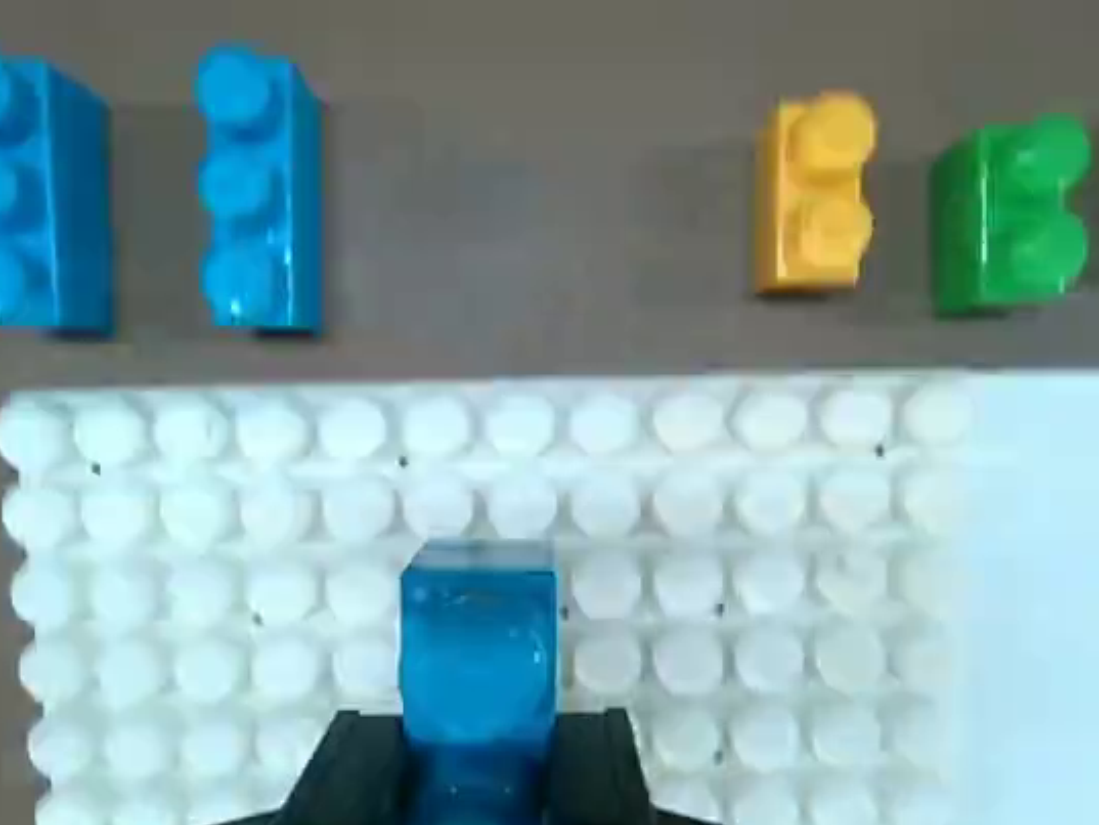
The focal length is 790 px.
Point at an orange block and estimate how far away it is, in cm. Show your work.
Pixel: (815, 146)
Edges: (812, 288), (817, 96)
Size in the image = sqrt((817 - 812)^2 + (288 - 96)^2) = 192 px
True size ≈ 6.4 cm
Distance from the camera = focal length * true size / size in the image = 790 * 6.4 / 192 = 26.3 cm
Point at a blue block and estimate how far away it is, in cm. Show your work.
Pixel: (27, 177)
Edges: (21, 58), (29, 326)
Size in the image = sqrt((29 - 21)^2 + (326 - 58)^2) = 268 px
True size ≈ 9.5 cm
Distance from the camera = focal length * true size / size in the image = 790 * 9.5 / 268 = 28.0 cm
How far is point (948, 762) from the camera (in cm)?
32.1
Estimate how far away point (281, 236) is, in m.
0.287
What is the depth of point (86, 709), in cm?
32.0
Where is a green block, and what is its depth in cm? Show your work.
Pixel: (1009, 244)
Edges: (1008, 127), (1013, 303)
Size in the image = sqrt((1013 - 1008)^2 + (303 - 127)^2) = 176 px
True size ≈ 6.1 cm
Distance from the camera = focal length * true size / size in the image = 790 * 6.1 / 176 = 27.4 cm
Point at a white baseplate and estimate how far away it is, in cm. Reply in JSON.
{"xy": [752, 529], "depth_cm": 30.3}
